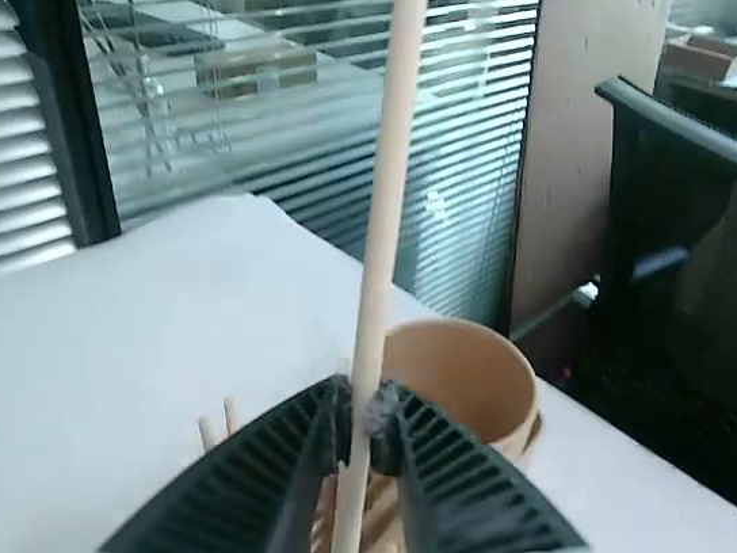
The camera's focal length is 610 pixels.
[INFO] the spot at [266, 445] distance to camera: 10.9 cm
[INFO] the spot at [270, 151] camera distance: 83.5 cm
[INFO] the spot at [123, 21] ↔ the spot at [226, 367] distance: 37.8 cm
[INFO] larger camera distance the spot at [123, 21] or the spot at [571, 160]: The spot at [571, 160]
